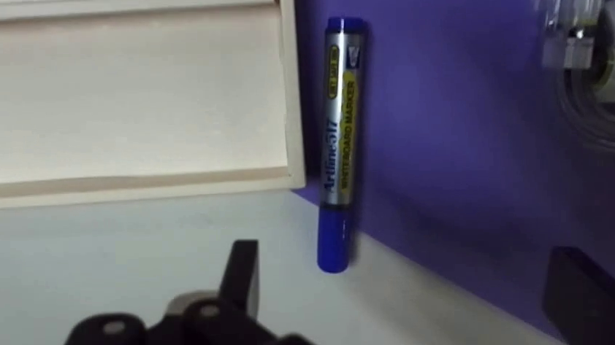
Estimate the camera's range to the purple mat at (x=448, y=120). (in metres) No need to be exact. Maybe 0.28 metres.
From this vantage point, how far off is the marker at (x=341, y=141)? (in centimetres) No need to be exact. Approximately 27 centimetres.
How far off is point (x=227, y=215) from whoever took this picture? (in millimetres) The depth is 290 millimetres.
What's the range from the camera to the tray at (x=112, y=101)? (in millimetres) Roughly 272 millimetres.
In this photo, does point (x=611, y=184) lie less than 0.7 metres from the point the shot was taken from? Yes
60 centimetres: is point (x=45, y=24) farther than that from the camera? No
